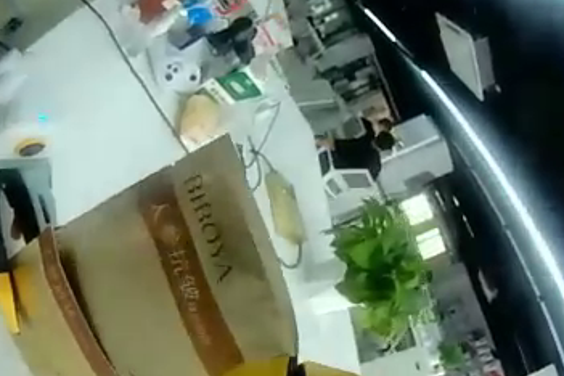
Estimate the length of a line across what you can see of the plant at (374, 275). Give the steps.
True size ≈ 20.9 cm
Edges: (346, 296), (415, 247)
Size in the image = √((415 − 346)² + (296 − 247)²) = 85 px
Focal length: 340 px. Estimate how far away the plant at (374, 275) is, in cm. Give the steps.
Distance = focal length × true size / size in the image = 340 × 20.9 / 85 = 83.6 cm
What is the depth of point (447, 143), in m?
5.34
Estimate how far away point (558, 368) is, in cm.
353.5
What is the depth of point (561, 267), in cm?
308.5
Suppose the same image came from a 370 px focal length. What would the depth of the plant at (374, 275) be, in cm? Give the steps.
Distance = focal length × true size / size in the image = 370 × 20.9 / 85 = 91.0 cm
